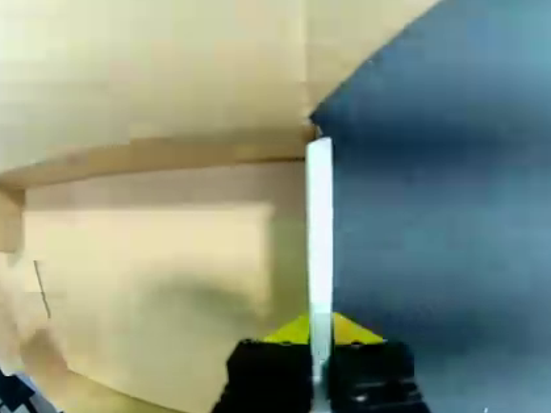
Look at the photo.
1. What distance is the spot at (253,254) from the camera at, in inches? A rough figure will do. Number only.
4
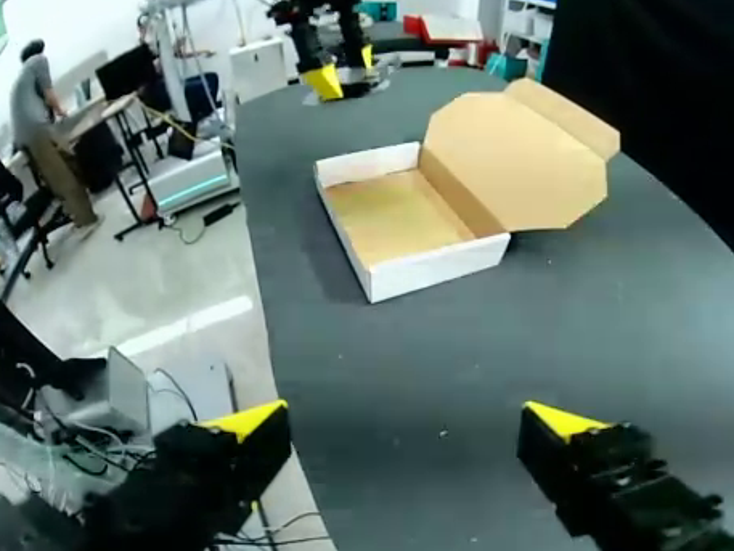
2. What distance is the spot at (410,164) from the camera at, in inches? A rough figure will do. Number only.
17
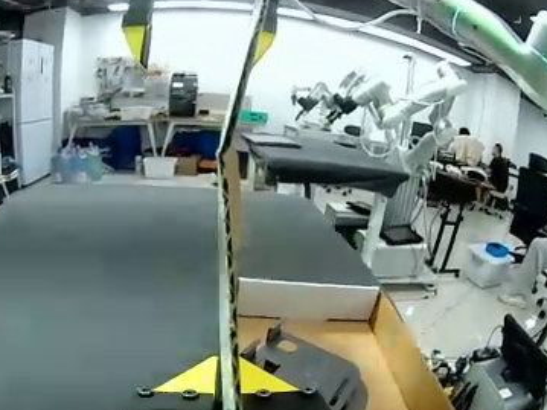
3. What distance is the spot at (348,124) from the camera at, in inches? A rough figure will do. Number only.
181
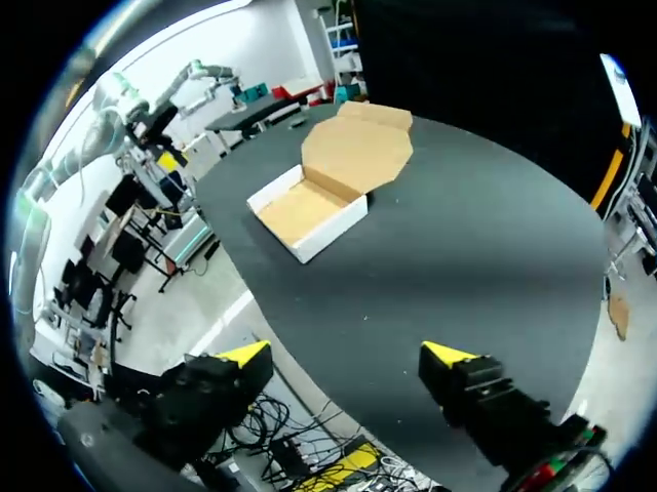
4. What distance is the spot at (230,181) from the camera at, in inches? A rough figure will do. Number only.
22
